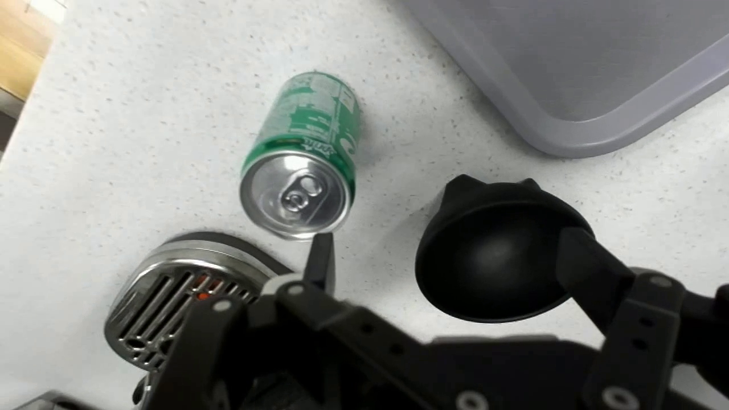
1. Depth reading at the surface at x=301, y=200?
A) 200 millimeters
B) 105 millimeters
A
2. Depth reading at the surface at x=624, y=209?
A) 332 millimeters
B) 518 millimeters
A
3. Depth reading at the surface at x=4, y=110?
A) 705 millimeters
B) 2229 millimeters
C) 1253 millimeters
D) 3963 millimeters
C
